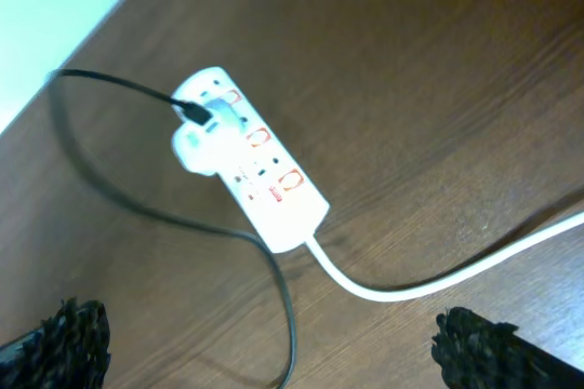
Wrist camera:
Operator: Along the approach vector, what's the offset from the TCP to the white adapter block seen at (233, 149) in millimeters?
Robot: Approximately 244 millimeters.
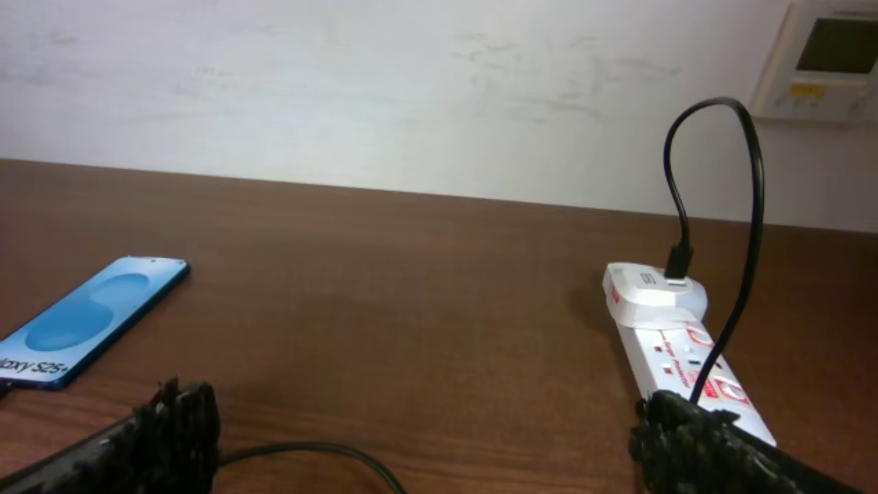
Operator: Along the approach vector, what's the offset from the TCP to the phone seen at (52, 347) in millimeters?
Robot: Approximately 188 millimeters.
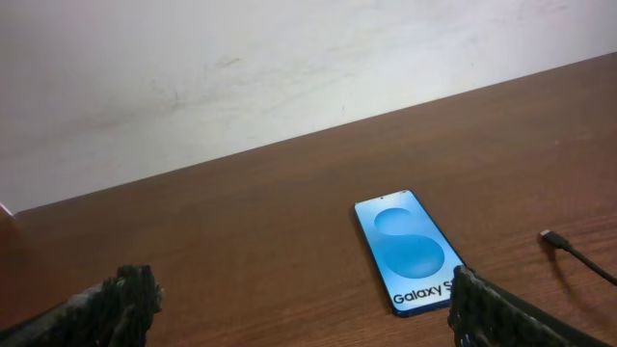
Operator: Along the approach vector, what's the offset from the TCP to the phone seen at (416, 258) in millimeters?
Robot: Approximately 163 millimeters.
